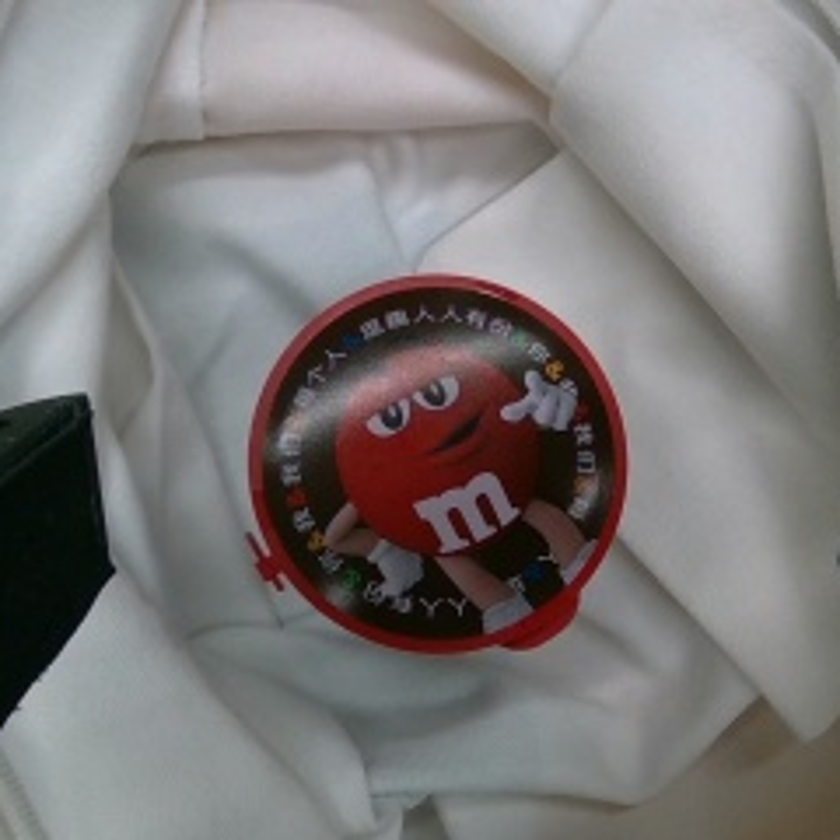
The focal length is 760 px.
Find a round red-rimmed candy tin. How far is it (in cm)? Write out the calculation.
Location: (439, 435)
Edges: (250, 465), (624, 465)
Apparent size = 624 - 250 = 374 px
Actual size ≈ 6.3 cm
Depth = focal length * actual size / apparent size = 760 * 6.3 / 374 = 12.8 cm
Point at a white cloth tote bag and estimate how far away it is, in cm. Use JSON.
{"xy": [78, 187], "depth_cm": 16.4}
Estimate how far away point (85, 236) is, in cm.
16.9
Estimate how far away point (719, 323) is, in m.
0.20
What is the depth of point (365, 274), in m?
0.20
